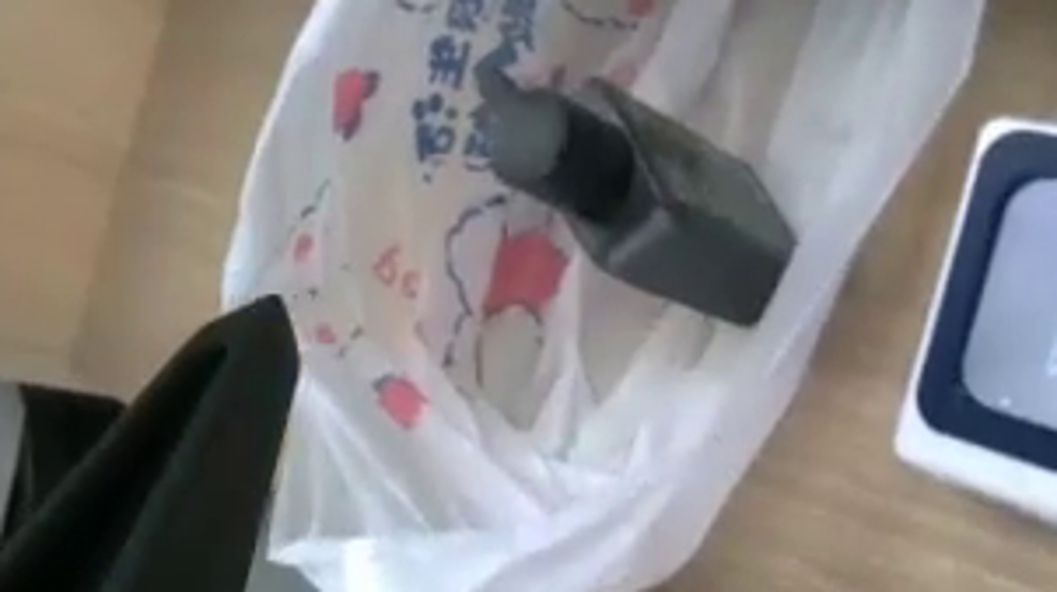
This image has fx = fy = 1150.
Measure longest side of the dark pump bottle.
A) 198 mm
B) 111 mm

B) 111 mm

